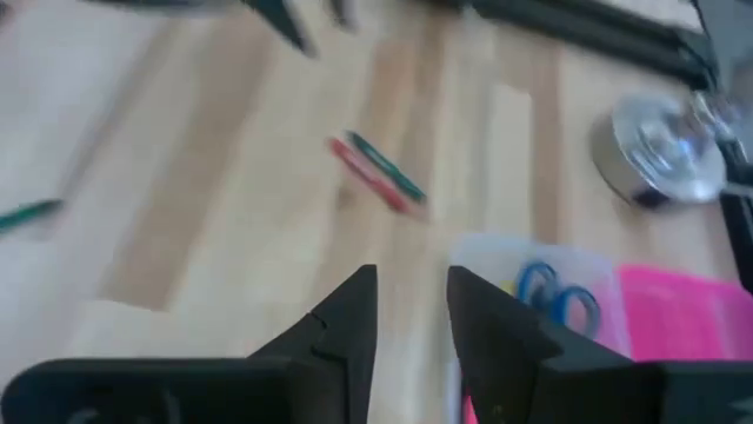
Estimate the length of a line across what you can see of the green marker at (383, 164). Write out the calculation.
Real size ≈ 9.0 cm
Edge pixels: (349, 132), (422, 201)
Apparent size = √((422 − 349)² + (201 − 132)²) = 100 px
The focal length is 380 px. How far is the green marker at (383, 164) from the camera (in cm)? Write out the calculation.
Distance from the camera = focal length × real size ÷ apparent size = 380 × 9.0 ÷ 100 = 34.2 cm
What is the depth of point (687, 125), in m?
0.352
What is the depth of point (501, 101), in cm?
40.0
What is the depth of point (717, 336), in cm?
33.0
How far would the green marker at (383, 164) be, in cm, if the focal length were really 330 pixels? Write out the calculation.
Distance from the camera = focal length × real size ÷ apparent size = 330 × 9.0 ÷ 100 = 29.7 cm
